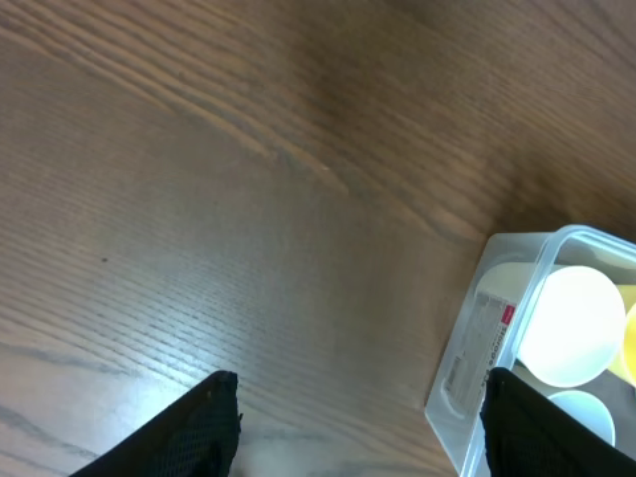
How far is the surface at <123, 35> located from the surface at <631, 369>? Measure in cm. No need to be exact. 41 cm.
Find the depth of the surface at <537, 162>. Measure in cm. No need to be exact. 34 cm.
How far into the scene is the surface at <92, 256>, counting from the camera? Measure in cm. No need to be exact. 31 cm.
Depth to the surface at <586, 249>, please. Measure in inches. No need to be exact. 10 in.
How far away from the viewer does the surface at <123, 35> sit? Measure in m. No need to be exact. 0.30 m.
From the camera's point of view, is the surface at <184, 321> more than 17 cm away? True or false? True.
